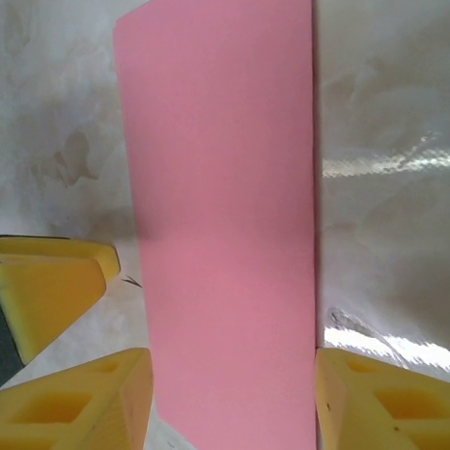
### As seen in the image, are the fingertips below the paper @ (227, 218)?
Yes.

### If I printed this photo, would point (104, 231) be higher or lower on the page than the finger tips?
Higher.

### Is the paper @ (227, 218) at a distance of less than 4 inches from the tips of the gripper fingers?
Yes.

